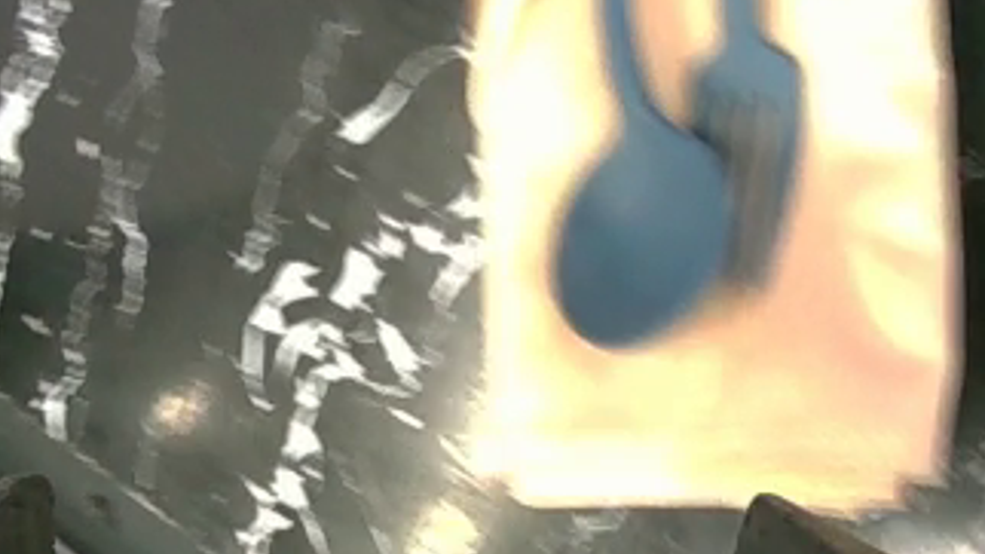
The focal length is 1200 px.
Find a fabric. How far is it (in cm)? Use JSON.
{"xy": [802, 387], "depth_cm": 21.8}
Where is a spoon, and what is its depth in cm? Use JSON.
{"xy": [646, 228], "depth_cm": 23.0}
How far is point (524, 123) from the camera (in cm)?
24.9
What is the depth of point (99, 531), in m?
0.348
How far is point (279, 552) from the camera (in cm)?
31.3
